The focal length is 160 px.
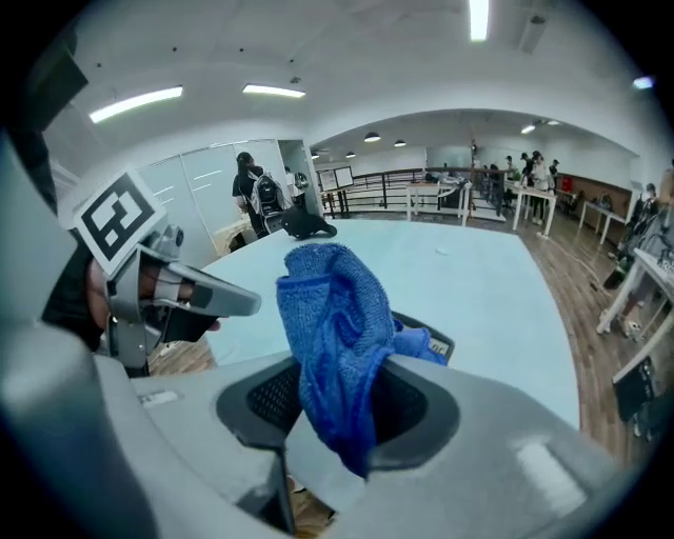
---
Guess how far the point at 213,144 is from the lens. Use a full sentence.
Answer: Seen from the camera, the point at 213,144 lies at a depth of 2.100 m.
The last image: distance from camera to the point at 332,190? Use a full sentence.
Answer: Along the camera's viewing axis, the point at 332,190 is 3.387 m out.
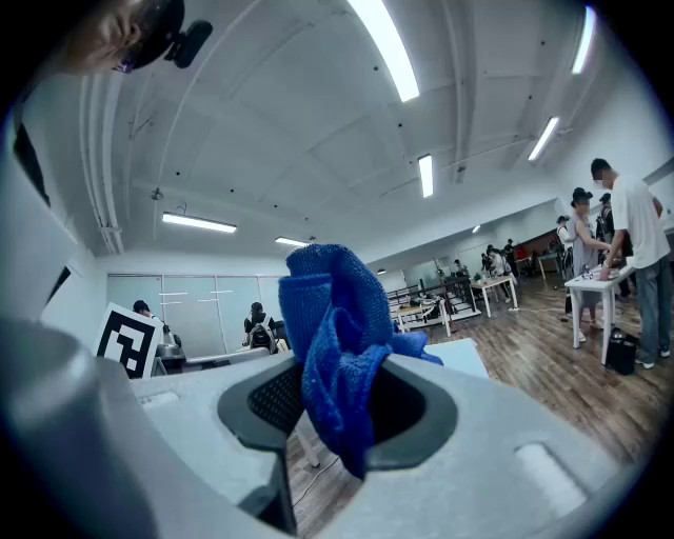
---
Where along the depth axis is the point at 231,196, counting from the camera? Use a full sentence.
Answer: The camera is separated from the point at 231,196 by 2.672 m.
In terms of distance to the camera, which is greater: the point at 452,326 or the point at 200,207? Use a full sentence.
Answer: Seen from the camera, of the point at 452,326 and the point at 200,207 the further one is the point at 452,326.
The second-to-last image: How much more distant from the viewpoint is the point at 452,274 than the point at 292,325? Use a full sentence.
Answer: The depth gap between the point at 292,325 and the farther point at 452,274 is 0.240 m.
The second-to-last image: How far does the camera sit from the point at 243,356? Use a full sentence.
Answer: From where the picture was taken, the point at 243,356 is about 0.233 m away.
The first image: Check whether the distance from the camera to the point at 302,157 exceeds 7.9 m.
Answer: no
